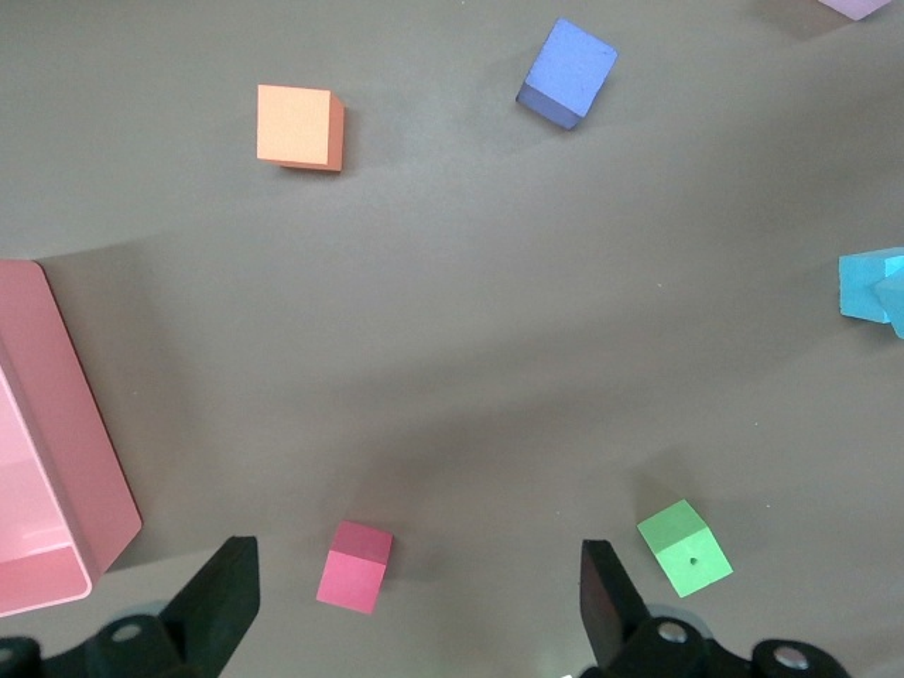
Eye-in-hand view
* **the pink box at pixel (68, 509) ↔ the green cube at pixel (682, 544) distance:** 22.8 inches
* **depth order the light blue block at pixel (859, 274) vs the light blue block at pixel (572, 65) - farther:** the light blue block at pixel (859, 274)
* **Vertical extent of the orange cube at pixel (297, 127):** 2.6 inches
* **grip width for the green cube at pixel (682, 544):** 2.3 inches
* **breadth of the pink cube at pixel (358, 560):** 2.2 inches
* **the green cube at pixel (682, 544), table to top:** 2.4 inches
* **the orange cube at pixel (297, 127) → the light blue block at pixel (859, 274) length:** 21.3 inches
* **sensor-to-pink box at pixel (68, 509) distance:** 19.2 inches
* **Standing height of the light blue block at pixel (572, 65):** 2.4 inches
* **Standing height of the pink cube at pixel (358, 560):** 2.5 inches
